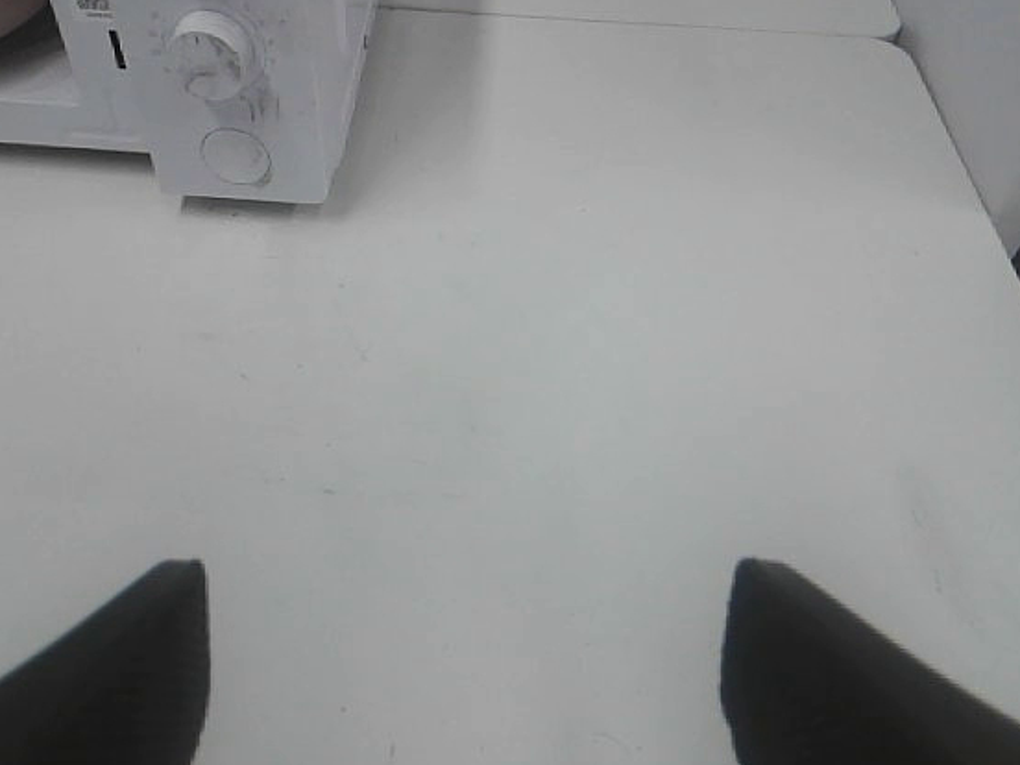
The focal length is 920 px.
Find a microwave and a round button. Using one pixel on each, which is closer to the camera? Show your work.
Microwave: at (226, 78), depth ≈ 44.0 cm
Round button: at (235, 154), depth ≈ 49.4 cm
Compare the depths: 44.0 < 49.4
Closer: microwave
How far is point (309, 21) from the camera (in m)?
0.44
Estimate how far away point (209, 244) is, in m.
0.52
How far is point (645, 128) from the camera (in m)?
0.60
